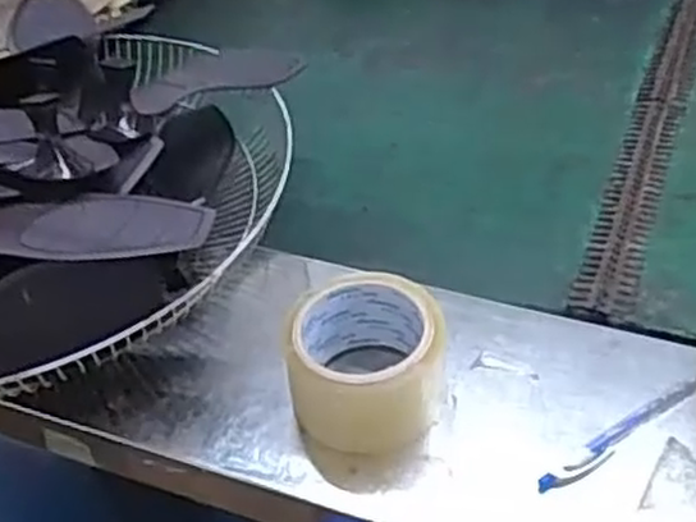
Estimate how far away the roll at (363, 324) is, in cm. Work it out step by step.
Opposite edges: (368, 271), (368, 455)
Physical size ≈ 11.7 cm
Size in pixels = 455 - 271 = 184 px
Focal length ≈ 910 px
Distance = focal length · physical size / size in pixels = 910 · 11.7 / 184 = 57.9 cm
